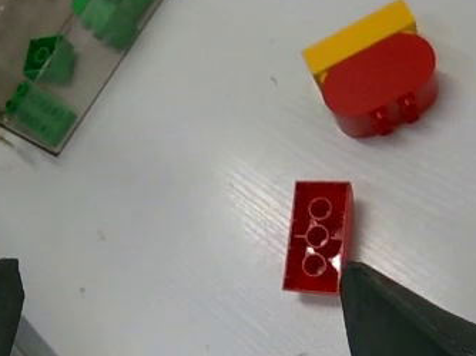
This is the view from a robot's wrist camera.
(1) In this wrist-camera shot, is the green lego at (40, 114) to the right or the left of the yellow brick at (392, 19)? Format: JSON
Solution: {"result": "left"}
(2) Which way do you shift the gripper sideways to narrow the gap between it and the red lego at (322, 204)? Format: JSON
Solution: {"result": "right"}
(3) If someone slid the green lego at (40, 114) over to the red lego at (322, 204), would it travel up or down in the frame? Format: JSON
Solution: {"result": "down"}
